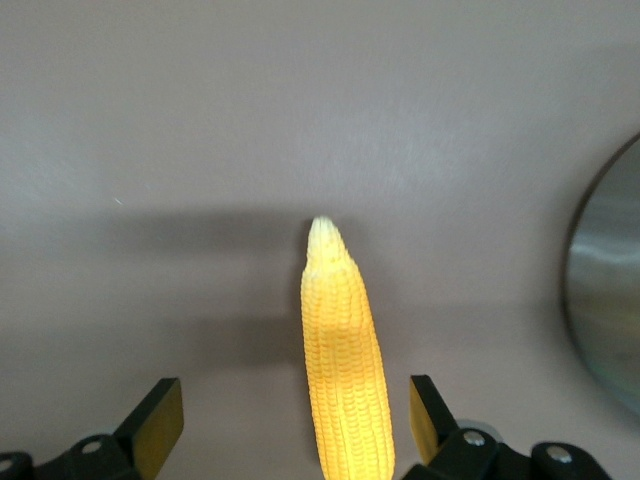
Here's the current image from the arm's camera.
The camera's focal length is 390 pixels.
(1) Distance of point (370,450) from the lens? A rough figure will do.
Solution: 221 mm
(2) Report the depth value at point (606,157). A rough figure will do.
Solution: 246 mm
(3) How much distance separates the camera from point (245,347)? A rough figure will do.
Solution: 260 mm
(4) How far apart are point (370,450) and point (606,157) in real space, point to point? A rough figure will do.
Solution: 235 mm
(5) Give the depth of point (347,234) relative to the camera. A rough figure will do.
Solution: 250 mm
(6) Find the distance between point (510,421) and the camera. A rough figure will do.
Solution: 271 mm
